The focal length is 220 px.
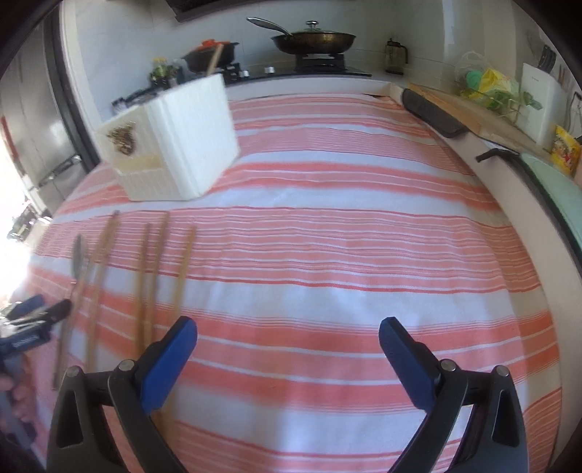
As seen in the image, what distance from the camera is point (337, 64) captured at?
58.8cm

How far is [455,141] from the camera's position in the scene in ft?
0.770

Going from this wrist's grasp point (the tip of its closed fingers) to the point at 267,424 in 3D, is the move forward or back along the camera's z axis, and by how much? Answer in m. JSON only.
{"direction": "back", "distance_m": 0.031}

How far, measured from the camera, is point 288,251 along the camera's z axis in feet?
0.570

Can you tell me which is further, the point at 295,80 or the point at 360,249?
the point at 295,80

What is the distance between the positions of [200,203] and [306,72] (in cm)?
63.8

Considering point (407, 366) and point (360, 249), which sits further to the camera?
point (360, 249)

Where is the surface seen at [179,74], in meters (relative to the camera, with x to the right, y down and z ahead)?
(-0.575, -0.946, 0.802)

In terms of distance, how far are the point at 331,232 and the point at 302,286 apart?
5.5cm

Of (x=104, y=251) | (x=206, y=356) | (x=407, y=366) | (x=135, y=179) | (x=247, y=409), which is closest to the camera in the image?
(x=407, y=366)

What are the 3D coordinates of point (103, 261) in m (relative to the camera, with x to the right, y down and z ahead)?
(-0.211, 0.012, 0.192)

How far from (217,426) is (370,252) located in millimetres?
162

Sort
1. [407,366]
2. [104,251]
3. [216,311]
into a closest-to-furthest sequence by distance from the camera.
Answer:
[407,366] < [216,311] < [104,251]

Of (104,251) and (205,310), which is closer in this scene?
(205,310)

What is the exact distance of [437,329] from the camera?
11.8cm

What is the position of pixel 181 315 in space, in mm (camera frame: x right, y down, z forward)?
(-79, 47, 149)

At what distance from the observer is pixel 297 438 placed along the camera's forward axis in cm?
9.1

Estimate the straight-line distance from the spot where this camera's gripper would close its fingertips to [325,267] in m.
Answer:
0.048

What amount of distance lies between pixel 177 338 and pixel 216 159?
222 mm

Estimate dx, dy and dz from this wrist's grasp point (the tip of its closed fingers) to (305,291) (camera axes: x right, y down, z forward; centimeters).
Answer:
(1.2, -0.9, 2.1)

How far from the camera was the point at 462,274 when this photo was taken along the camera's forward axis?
13.9cm

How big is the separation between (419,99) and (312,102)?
0.829 feet

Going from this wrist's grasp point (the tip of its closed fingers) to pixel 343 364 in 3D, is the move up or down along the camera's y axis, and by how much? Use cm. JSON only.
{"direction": "down", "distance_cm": 3.0}

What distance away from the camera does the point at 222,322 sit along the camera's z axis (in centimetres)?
14.3

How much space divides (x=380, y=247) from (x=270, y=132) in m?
0.272

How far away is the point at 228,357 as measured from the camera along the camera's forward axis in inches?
5.02

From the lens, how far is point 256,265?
0.170m
